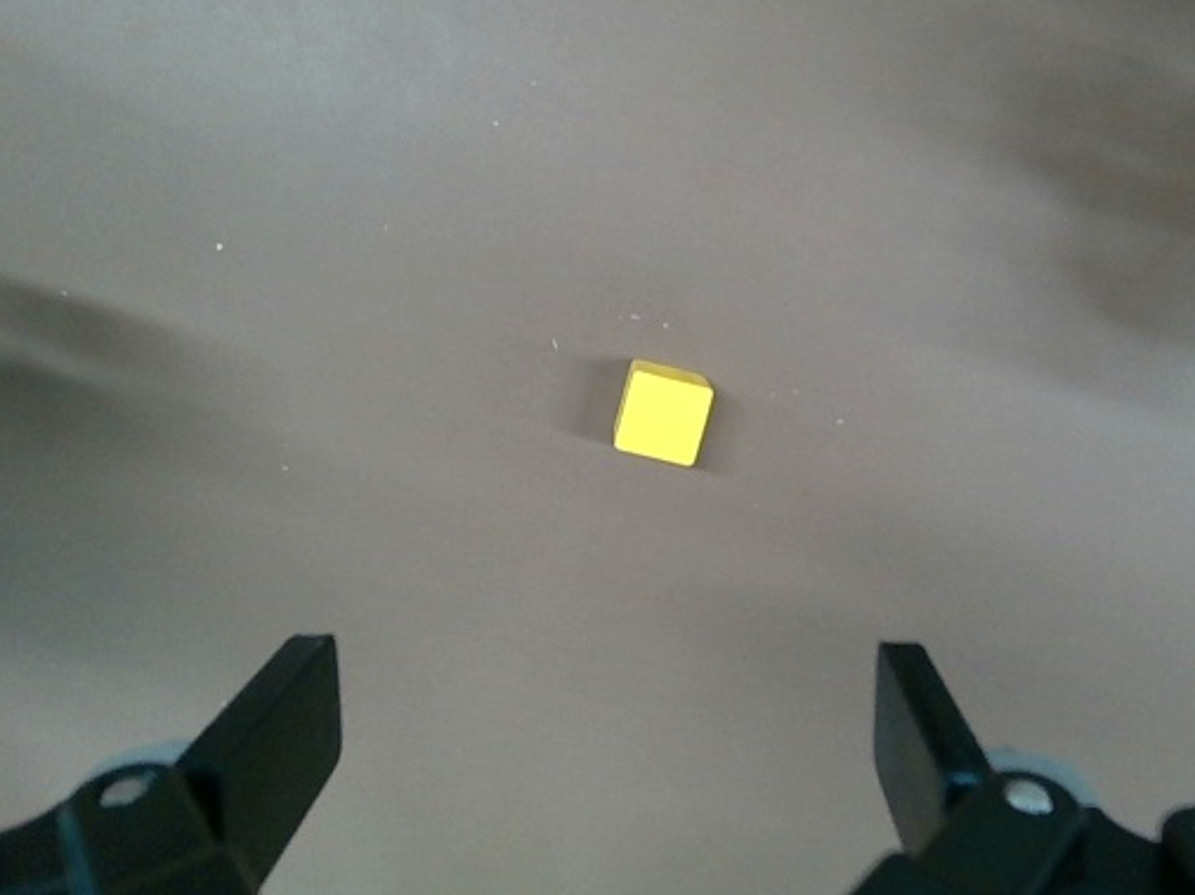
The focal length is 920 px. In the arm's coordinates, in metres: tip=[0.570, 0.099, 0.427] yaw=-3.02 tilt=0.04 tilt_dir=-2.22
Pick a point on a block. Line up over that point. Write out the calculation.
Block: at (664, 412)
Spot straight below the gripper: (634, 376)
Gap right in the image: about 0.017 m
Gap up in the image: about -0.022 m
Image right, in the arm's axes = (cos(yaw), sin(yaw)) = (cos(-3.02), sin(-3.02)) = (-0.993, -0.121)
Image up, in the arm's axes = (-sin(yaw), cos(yaw)) = (0.121, -0.993)
Move = gap right * image right + gap up * image up = 0.017 * (-0.993, -0.121) + (-0.022) * (0.121, -0.993) = (-0.020, 0.020) m
Target = tip + move = (0.570, 0.099) + (-0.020, 0.020) = (0.550, 0.119) m
Distance to move = sqrt((-0.020)^2 + 0.020^2) = 0.028 m
Already lined up (within 0.02 m)? 0.028 >= 0.02, so no
